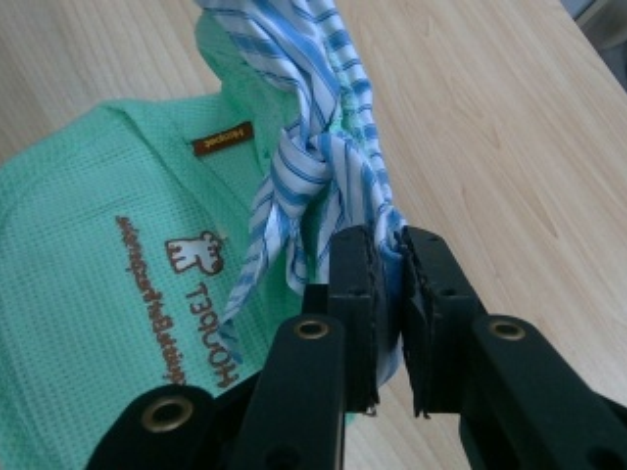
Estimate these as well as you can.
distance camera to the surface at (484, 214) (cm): 25.8
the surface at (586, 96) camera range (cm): 34.0
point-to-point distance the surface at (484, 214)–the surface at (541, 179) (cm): 6.6
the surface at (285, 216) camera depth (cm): 11.3
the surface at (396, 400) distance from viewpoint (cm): 19.9
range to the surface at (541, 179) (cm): 28.6
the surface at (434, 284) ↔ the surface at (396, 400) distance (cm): 14.3
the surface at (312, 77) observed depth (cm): 10.7
